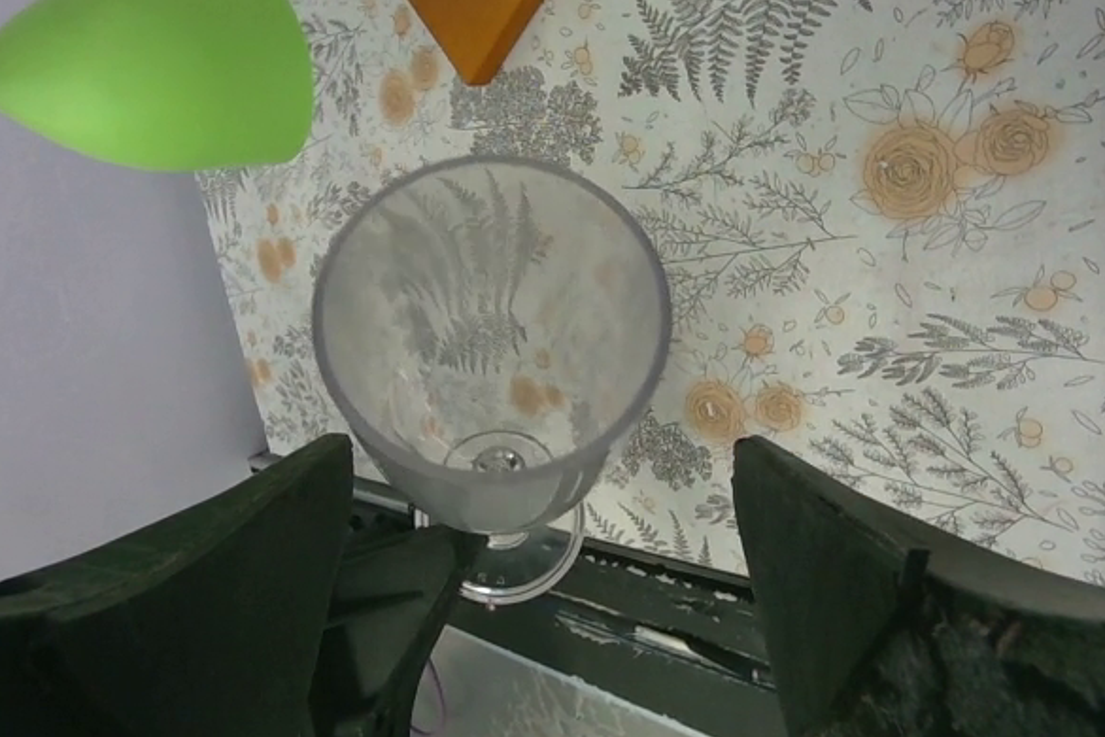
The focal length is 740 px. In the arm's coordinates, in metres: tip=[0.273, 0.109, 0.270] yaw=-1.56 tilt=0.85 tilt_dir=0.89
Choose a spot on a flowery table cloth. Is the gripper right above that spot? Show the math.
Flowery table cloth: at (860, 102)
Spot straight below the gripper: (934, 233)
Offset right in the picture ≈ -0.041 m
Offset up in the picture ≈ 0.055 m
Picture right, in the arm's axes = (cos(yaw), sin(yaw)) = (cos(-1.56), sin(-1.56)) = (0.011, -1.000)
Picture up, in the arm's axes = (-sin(yaw), cos(yaw)) = (1.000, 0.011)
Move = offset right × picture right + offset up × picture up = -0.041 × (0.011, -1.000) + 0.055 × (1.000, 0.011) = (0.055, 0.042) m
New position = tip + move = (0.273, 0.109) + (0.055, 0.042) = (0.328, 0.151) m
Length of the move = √(0.055² + 0.042²) = 0.069 m
Lined up (within 0.02 m)? 0.069 ≥ 0.02, so no
